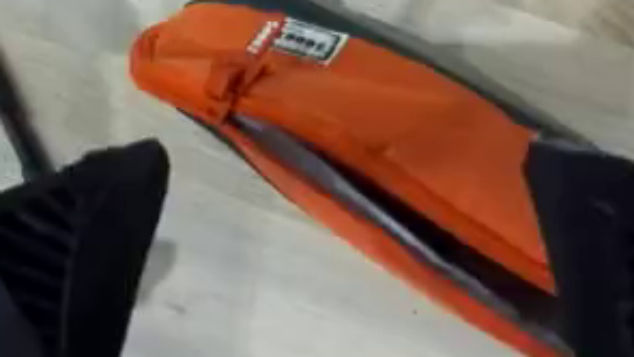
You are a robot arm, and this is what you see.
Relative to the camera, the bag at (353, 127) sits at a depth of 28.6 centimeters.
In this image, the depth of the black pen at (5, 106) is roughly 42.7 centimeters.
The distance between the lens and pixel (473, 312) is 31.2 centimeters.
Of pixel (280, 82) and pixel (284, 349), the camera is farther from pixel (284, 349).
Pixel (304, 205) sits 33.0 centimeters from the camera.
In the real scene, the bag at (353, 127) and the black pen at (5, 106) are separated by 23.1 centimeters, point to point.
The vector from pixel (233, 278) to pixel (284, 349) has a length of 4.7 centimeters.
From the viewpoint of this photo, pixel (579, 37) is 34.0 centimeters away.
